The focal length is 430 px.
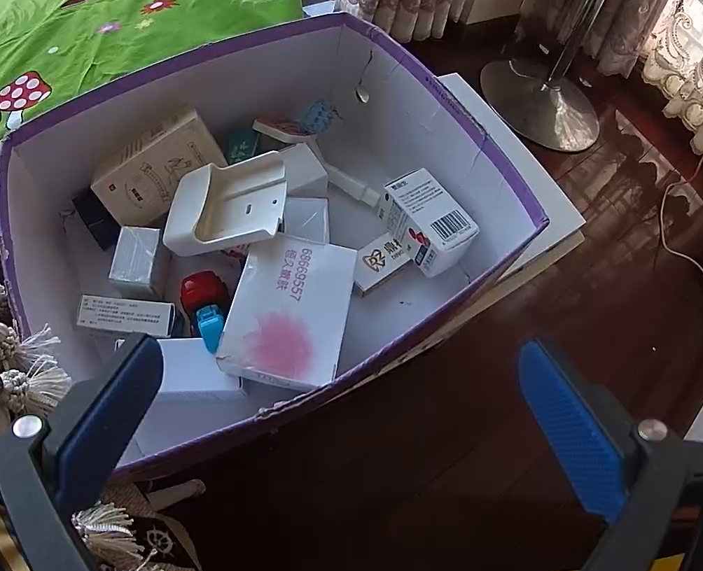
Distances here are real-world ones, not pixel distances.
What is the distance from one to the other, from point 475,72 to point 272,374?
1306mm

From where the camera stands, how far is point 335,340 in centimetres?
24.1

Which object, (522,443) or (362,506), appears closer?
(362,506)

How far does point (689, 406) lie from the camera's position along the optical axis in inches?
32.66

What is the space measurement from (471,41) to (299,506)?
4.764 feet

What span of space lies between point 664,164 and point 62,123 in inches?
65.35

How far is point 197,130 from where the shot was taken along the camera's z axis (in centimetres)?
27.6

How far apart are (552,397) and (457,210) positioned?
230mm

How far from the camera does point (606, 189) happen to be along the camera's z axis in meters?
1.104

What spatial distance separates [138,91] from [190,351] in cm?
19.0

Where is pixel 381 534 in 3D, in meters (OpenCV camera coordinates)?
(0.057, 0.469, 0.707)

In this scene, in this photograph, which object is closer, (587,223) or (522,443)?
(522,443)

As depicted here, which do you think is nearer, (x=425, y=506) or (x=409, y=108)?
(x=409, y=108)

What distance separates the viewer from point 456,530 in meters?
0.720

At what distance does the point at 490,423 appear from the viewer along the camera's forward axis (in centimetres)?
81.4

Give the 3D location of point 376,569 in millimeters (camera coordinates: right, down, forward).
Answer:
(48, 537, 677)

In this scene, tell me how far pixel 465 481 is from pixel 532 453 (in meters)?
0.156

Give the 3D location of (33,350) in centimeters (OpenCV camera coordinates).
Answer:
(-15.3, 3.9, 16.7)

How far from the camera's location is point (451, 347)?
34.25 inches

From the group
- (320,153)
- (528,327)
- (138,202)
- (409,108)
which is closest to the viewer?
(138,202)

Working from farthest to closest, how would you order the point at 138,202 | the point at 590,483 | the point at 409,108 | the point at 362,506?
the point at 362,506 > the point at 409,108 > the point at 138,202 > the point at 590,483

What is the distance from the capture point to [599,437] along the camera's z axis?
71 millimetres

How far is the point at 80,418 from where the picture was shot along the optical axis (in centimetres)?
7.1
